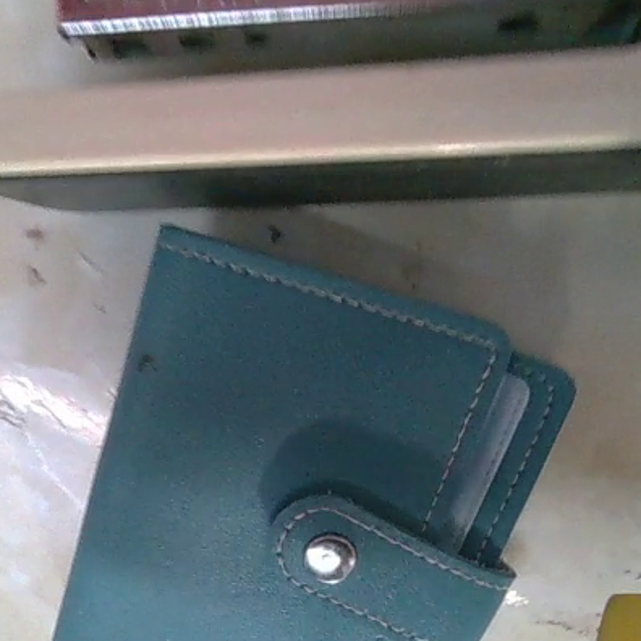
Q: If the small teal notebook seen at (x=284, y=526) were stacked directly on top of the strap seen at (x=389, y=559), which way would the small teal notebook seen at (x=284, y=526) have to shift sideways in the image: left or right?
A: Right
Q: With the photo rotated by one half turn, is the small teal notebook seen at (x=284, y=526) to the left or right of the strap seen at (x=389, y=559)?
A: Right
